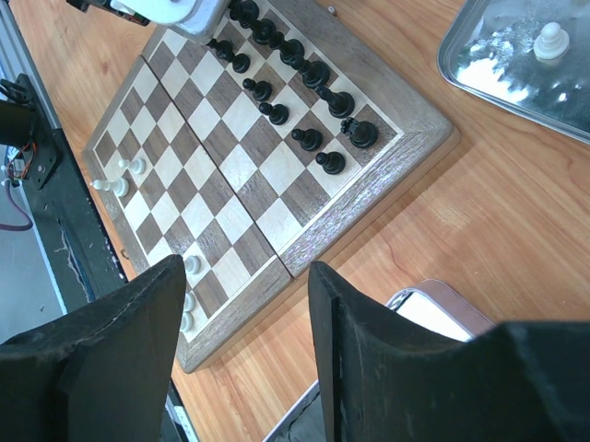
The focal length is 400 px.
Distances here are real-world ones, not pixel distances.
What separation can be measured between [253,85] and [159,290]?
22.3 centimetres

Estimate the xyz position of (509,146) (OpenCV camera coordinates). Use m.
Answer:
(0.126, -0.044, 0.244)

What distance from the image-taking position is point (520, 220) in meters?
0.239

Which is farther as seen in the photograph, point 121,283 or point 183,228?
point 121,283

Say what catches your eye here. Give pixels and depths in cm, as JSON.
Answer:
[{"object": "white pawn", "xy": [552, 40], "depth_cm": 22.0}]

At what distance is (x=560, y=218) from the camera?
0.755ft

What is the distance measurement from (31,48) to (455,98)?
63.9 centimetres

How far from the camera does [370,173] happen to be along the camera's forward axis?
26.0cm

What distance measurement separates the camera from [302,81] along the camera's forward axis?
291 mm

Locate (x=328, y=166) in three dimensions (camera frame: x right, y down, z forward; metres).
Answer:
(0.022, -0.037, 0.267)

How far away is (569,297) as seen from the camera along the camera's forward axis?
0.226 metres

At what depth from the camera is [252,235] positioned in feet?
1.003

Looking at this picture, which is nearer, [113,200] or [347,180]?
[347,180]

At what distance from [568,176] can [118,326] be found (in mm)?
243

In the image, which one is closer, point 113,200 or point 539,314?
point 539,314

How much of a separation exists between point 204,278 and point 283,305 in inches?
2.79

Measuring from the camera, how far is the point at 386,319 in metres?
0.088

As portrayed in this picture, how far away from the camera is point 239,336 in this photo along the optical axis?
323 millimetres
